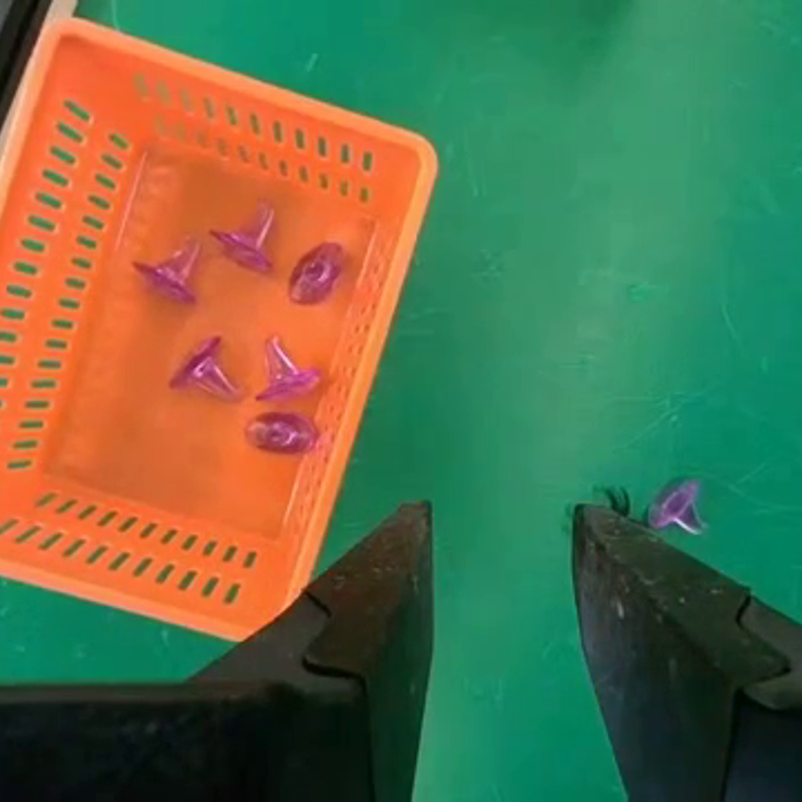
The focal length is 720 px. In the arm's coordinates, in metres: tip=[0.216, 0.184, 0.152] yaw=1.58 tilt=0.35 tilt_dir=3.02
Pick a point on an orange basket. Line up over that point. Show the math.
Orange basket: pixel (23, 482)
Spot straight below the gripper: (450, 457)
Error right in the picture: about -0.142 m
Error up in the picture: about -0.007 m
Picture right, in the arm's axes = (cos(yaw), sin(yaw)) = (cos(1.58), sin(1.58)) = (-0.009, 1.000)
Picture up, in the arm's axes = (-sin(yaw), cos(yaw)) = (-1.000, -0.009)
Move = error right * picture right + error up * picture up = -0.142 * (-0.009, 1.000) + (-0.007) * (-1.000, -0.009) = (0.008, -0.142) m
Target = tip + move = (0.216, 0.184) + (0.008, -0.142) = (0.224, 0.042) m
Distance to move = sqrt(0.008^2 + (-0.142)^2) = 0.142 m
Lined up to begin with (within 0.02 m)? 0.142 >= 0.02, so no
